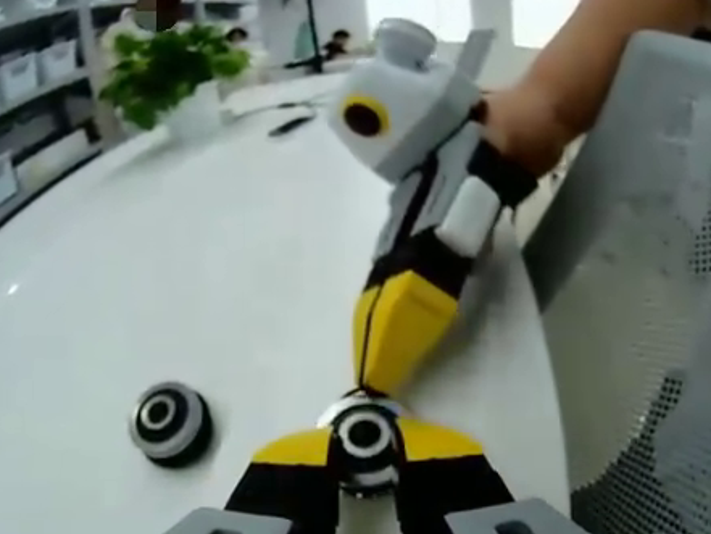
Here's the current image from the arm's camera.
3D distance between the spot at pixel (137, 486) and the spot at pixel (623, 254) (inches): 11.5
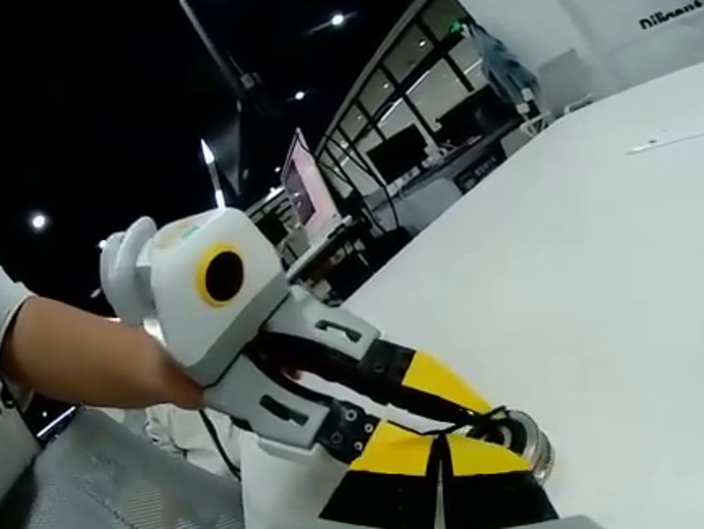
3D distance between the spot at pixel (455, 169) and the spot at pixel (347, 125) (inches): 125.1
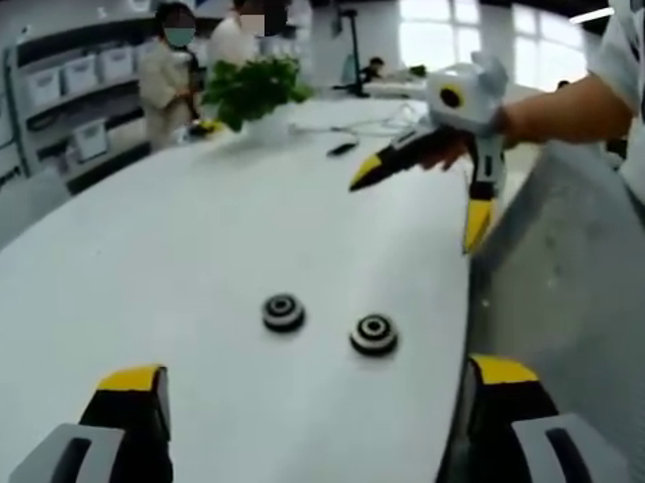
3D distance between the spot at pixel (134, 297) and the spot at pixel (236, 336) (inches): 7.1
